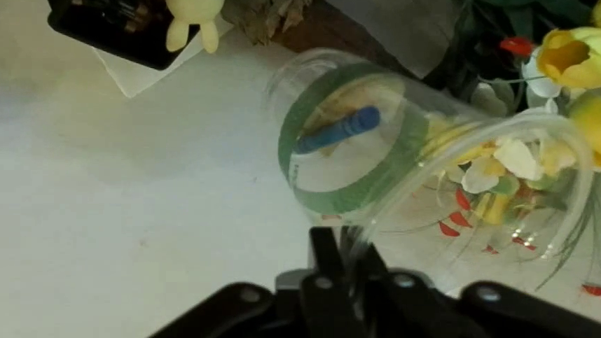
Please compute the straight-line distance between the spot at pixel column 202, row 185 and the black rectangular tray located at column 105, row 41. [cm] Roughly is fine. Just the number.
22

Of the spot at pixel column 139, row 152 and the black rectangular tray located at column 105, row 41, is the latter farther from the camera?
Nope

What's the range from the camera to the spot at pixel column 169, row 192 (cm)? Roughly is fine. Just the number.
66

Is the spot at pixel column 533, row 299 at a shallower depth than the spot at pixel column 202, row 185?
Yep

Let me check the distance from the spot at pixel column 139, row 152 to the spot at pixel column 261, row 239. [cm] Roughly is fine. Just the number.
21

